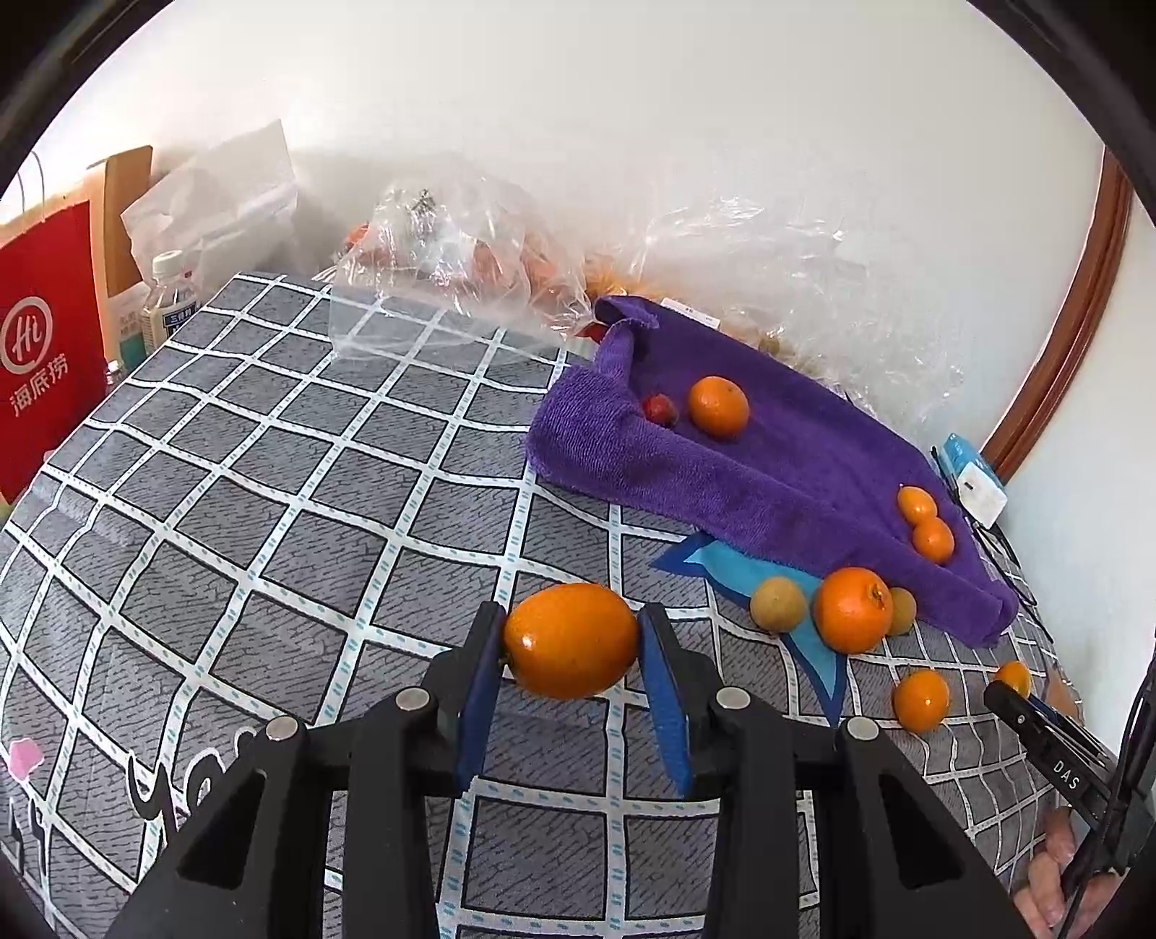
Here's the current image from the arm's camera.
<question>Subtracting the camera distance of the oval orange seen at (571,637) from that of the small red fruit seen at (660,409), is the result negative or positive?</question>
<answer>Positive.</answer>
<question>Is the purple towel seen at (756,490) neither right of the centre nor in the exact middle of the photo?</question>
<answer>No.</answer>
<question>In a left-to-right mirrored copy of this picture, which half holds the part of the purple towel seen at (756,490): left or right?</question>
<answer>Left.</answer>
